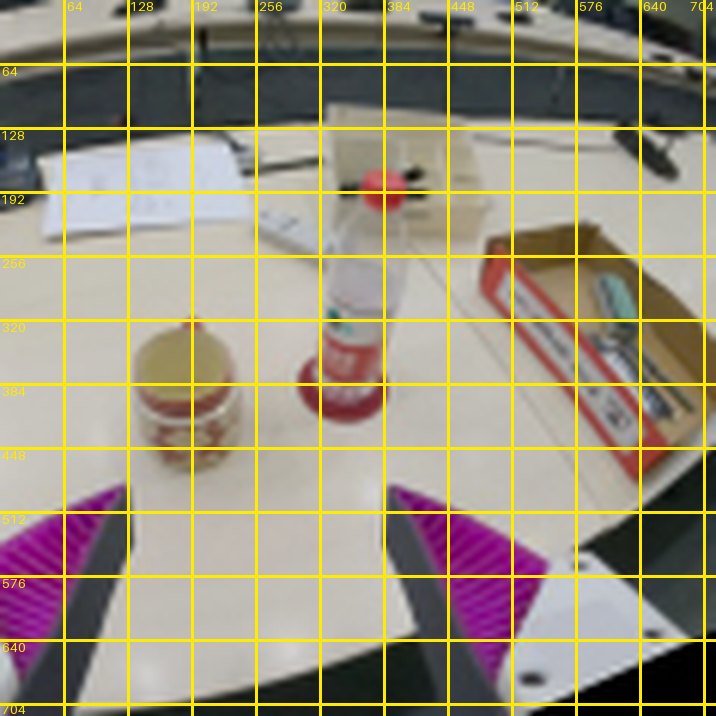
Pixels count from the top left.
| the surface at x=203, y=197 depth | 0.701m. |
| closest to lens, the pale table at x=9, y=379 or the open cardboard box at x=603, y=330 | The pale table. |
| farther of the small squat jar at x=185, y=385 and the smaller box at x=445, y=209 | The smaller box. |
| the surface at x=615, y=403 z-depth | 0.500m. |
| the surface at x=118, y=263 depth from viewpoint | 0.592m. |
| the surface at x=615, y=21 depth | 3.476m. |
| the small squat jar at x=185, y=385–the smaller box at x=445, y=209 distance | 0.451m. |
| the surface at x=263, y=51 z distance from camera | 1.719m. |
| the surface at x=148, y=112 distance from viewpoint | 1.810m. |
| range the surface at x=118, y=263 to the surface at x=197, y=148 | 0.306m. |
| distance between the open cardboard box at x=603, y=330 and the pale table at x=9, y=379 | 0.703m. |
